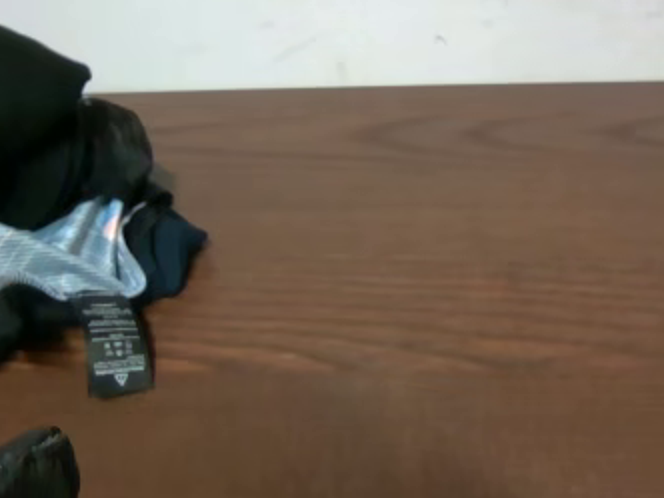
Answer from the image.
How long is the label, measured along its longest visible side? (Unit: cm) 4.8 centimeters
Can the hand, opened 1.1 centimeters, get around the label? no
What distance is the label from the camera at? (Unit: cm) 29.9 centimeters
